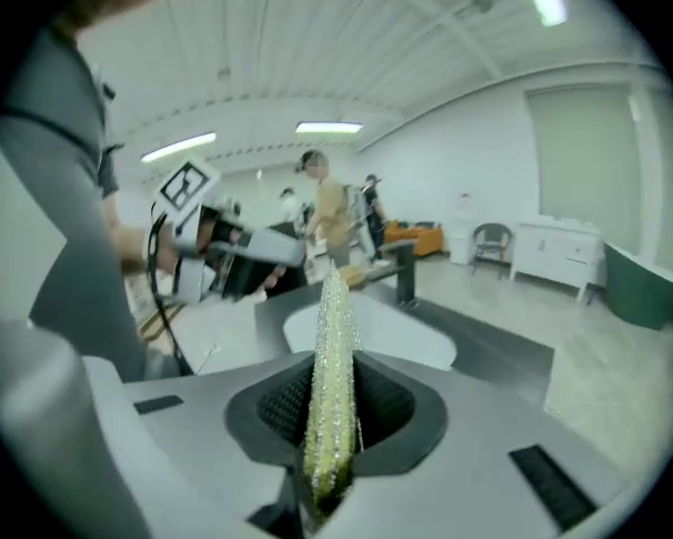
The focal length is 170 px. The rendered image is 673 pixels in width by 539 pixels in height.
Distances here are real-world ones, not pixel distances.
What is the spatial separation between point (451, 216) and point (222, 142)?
4.630m

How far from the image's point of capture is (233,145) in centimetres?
268.1

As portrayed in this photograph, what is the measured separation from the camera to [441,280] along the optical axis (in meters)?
2.103

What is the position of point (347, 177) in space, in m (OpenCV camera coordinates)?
(0.295, -2.637, 4.413)

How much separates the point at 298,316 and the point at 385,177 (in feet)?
13.906

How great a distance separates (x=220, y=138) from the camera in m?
2.287

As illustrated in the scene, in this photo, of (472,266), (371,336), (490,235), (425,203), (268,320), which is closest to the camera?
(371,336)

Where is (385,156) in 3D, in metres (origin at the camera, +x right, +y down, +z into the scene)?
(1.188, -2.748, 3.500)

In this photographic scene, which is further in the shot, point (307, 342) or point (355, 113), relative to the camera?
point (355, 113)

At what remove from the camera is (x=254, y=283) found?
0.674 feet

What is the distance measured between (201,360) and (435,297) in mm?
2665

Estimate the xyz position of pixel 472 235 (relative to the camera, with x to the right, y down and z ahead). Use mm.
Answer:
(2199, -557, 2227)

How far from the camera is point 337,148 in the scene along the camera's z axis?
4045 mm

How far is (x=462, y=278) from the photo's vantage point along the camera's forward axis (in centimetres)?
201.8

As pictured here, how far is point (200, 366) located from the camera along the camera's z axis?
1260 mm

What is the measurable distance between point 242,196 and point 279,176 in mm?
1016

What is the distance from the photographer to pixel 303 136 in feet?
10.472

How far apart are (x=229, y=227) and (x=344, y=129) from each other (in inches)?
134.91

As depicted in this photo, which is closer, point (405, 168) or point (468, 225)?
point (468, 225)

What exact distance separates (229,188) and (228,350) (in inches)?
142.28

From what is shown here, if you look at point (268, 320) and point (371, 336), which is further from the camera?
point (268, 320)

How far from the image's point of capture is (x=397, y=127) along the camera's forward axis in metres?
2.800

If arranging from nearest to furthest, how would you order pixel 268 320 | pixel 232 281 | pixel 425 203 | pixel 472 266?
pixel 232 281 → pixel 268 320 → pixel 472 266 → pixel 425 203
